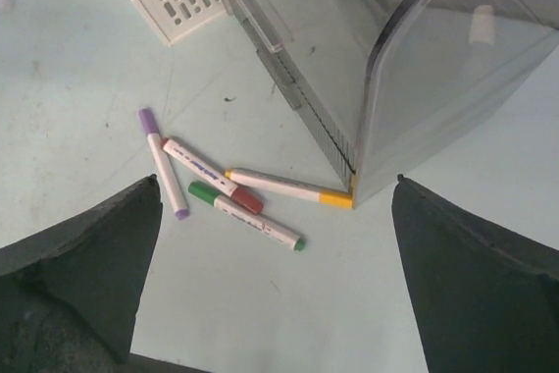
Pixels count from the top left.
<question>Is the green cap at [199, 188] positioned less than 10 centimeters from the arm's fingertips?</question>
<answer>nope</answer>
